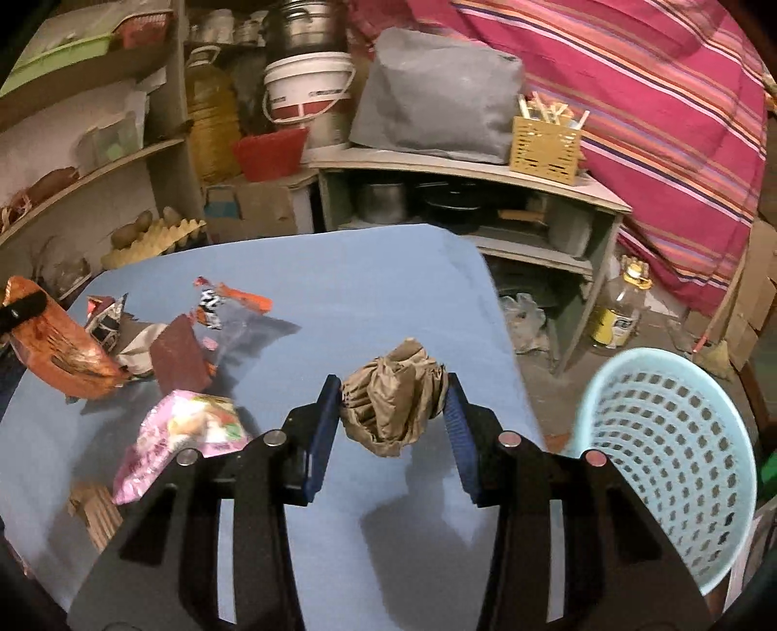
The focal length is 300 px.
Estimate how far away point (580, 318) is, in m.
0.687
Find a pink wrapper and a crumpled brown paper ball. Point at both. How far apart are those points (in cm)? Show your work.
Pink wrapper: pixel (184, 437), depth ≈ 14.8 cm
Crumpled brown paper ball: pixel (393, 403), depth ≈ 10.8 cm
Difference across the image ≈ 14.2 cm
Depth difference = 14.8 - 10.8 = 4.0 cm
Straight-line distance = sqrt(difference across the image^2 + depth difference^2) = sqrt(14.2^2 + 4.0^2) = 14.8 cm
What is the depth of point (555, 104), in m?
0.613
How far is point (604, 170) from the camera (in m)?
0.701
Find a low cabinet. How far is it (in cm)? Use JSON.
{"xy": [465, 204], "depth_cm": 70.6}
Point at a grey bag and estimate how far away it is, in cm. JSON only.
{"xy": [437, 97], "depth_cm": 57.2}
